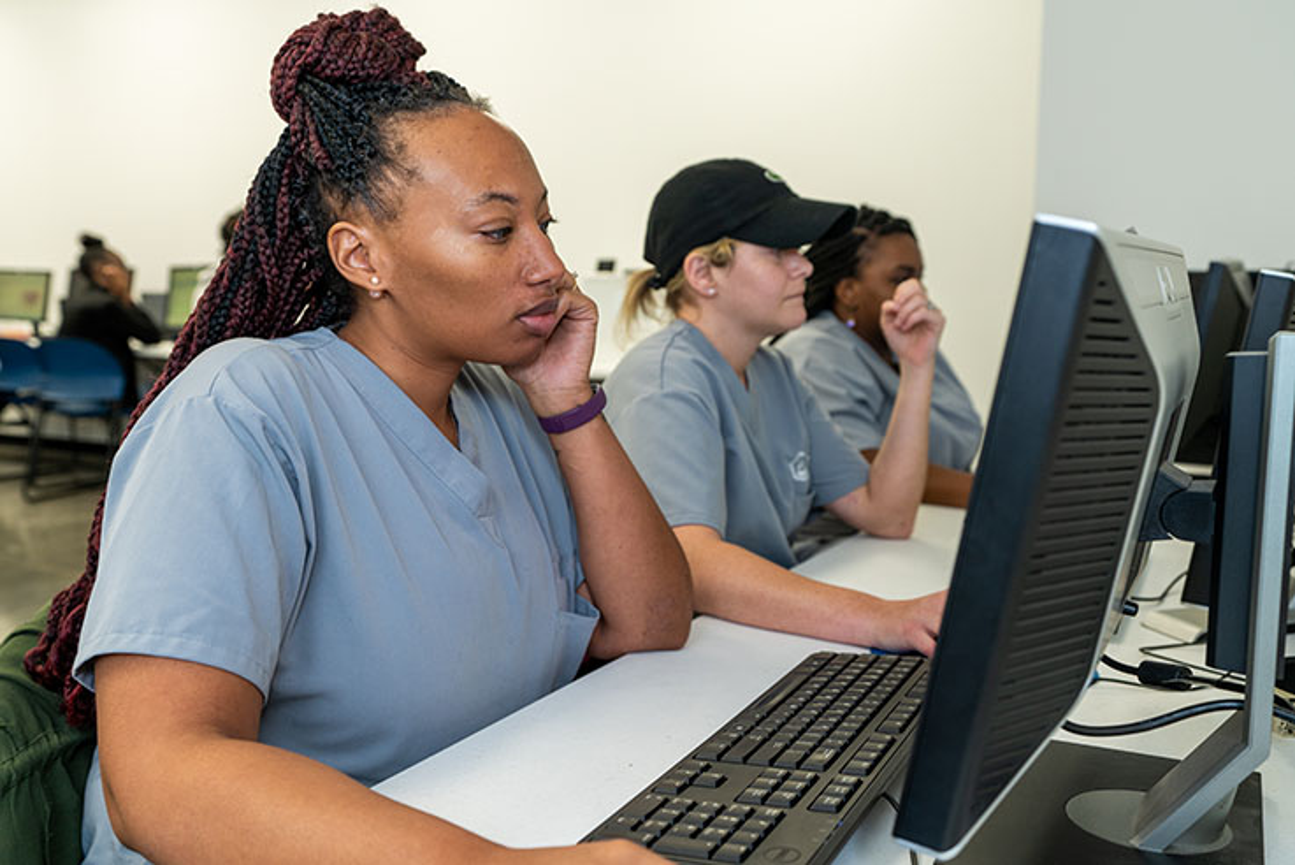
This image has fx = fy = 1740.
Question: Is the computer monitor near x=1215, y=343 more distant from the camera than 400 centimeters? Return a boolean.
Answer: false

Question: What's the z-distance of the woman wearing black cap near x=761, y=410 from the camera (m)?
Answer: 2.493 meters

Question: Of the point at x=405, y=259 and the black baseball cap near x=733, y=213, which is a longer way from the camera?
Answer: the black baseball cap near x=733, y=213

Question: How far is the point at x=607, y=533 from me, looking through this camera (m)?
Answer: 1.913 meters

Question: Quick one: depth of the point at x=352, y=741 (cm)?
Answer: 164.8 centimeters

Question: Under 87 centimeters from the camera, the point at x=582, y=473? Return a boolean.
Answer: false

